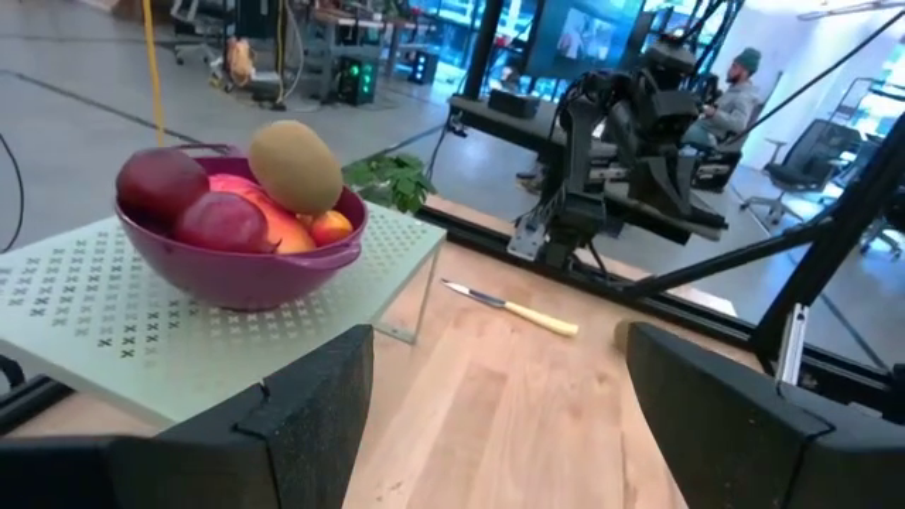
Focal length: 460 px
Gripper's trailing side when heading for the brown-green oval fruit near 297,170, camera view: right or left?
right
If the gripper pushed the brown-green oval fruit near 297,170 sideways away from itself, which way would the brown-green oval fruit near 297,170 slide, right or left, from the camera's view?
left
